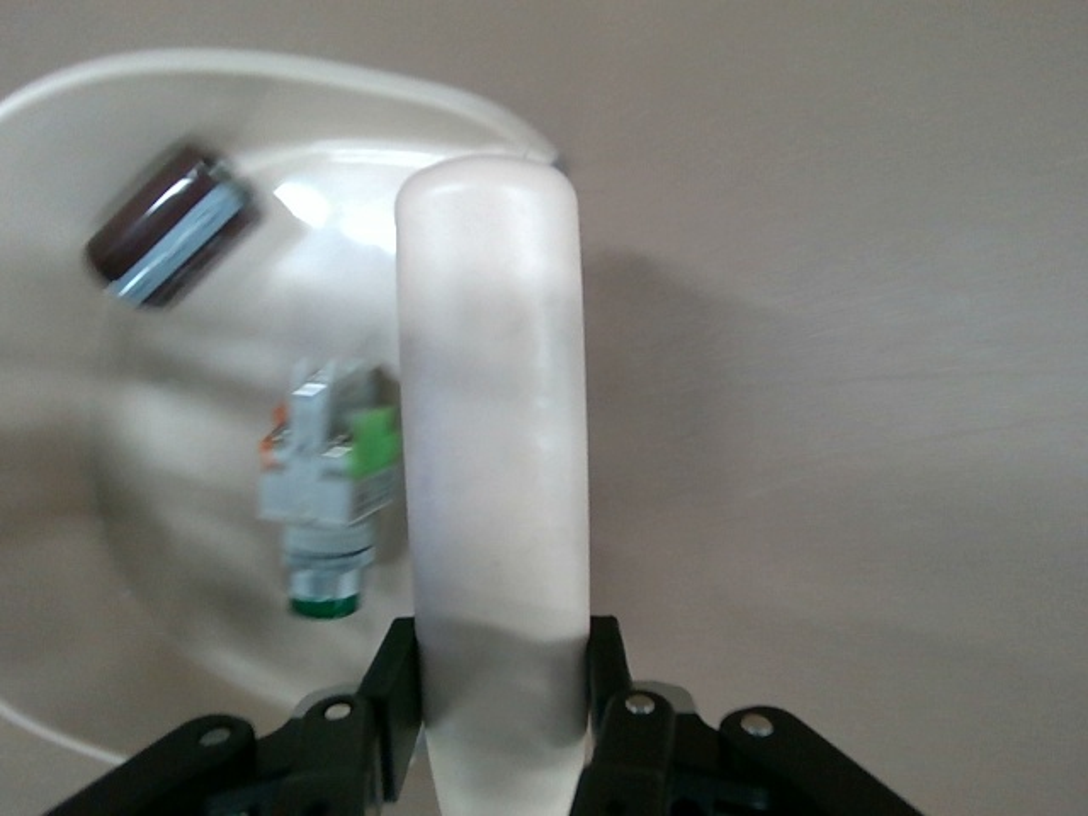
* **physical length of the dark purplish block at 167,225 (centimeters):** 6
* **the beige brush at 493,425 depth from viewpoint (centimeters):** 13
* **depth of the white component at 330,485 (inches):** 8
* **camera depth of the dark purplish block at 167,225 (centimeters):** 22
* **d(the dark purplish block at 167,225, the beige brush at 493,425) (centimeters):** 16
